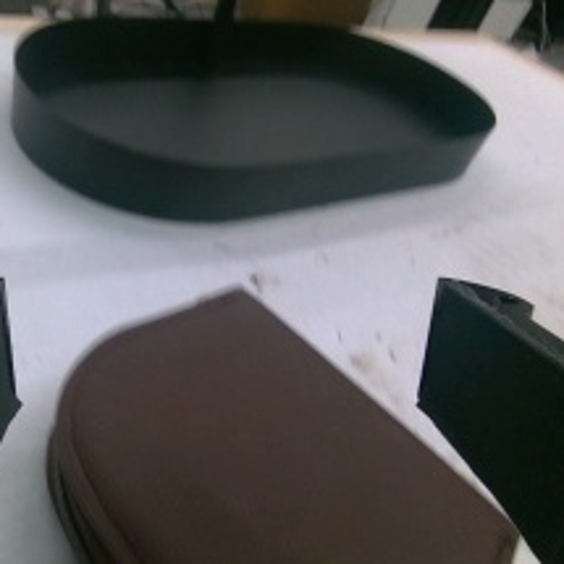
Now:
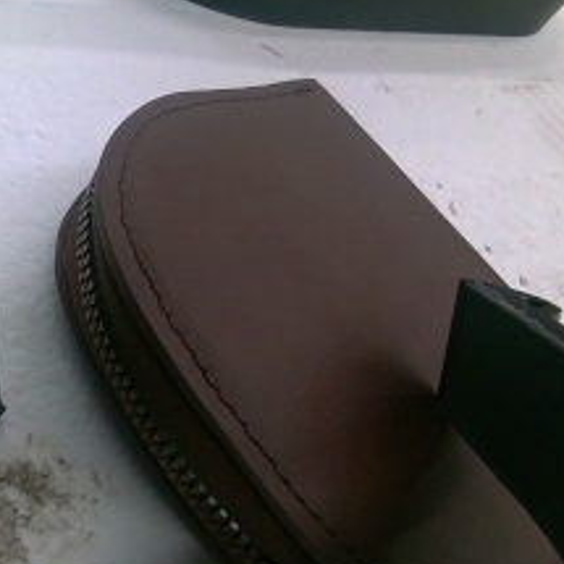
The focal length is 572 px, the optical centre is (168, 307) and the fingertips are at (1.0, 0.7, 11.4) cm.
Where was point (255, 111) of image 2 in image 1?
[189, 327]
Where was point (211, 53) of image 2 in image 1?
[172, 261]
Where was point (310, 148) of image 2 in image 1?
[245, 344]
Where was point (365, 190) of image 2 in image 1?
[294, 371]
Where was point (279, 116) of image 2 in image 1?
[210, 327]
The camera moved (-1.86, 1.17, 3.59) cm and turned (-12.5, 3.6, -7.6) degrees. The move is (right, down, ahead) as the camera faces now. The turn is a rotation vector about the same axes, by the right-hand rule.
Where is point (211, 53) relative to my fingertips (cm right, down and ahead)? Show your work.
Same point in image 1: (172, 261)
Lens distortion: small
Corrected for the turn = (172, 261) rotated by (12.5, -3.6, 7.6) degrees = (150, 130)
Disparity in y = 130 - 53 = 77 px
Pixels from centre = 130 - 307 = -177 px
Depth = (focal length * move down - pixels from centre * move ahead) / disparity = (572 * 1.17 - (-177) * 3.59) / 77 = (669.24 - (-635.43)) / 77 = 1304.67 / 77 = 16.9 cm
Right of the camera = (x - centre x) * depth / focal length = (211 - 168) * 16.9 / 572 = 1.3 cm
Down from the camera = (y - centre y) * depth / focal length = (53 - 307) * 16.9 / 572 = -7.5 cm
Offset = (right, down, depth) - fingertips = (1.3, -7.5, 16.9) - (1.0, 0.7, 11.4) = (0.3, -8.2, 5.5) cm
Between the fingers? no
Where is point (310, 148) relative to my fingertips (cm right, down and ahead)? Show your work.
Same point in image 1: (245, 344)
Lens distortion: small
Corrected for the turn = (245, 344) rotated by (12.5, -3.6, 7.6) degrees = (212, 227)
Disparity in x = 212 - 310 = -98 px
Pixels from centre = 212 - 168 = 44 px
Depth = (focal length * move right - pixels from centre * move ahead) / disparity = (572 * (-1.86) - 44 * 3.59) / (-98) = (-1063.92 - 157.96) / (-98) = -1221.88 / (-98) = 12.5 cm
Right of the camera = (x - centre x) * depth / focal length = (310 - 168) * 12.5 / 572 = 3.1 cm
Down from the camera = (y - centre y) * depth / focal length = (148 - 307) * 12.5 / 572 = -3.5 cm
Offset = (right, down, depth) - fingertips = (3.1, -3.5, 12.5) - (1.0, 0.7, 11.4) = (2.1, -4.2, 1.1) cm
Between the fingers? no
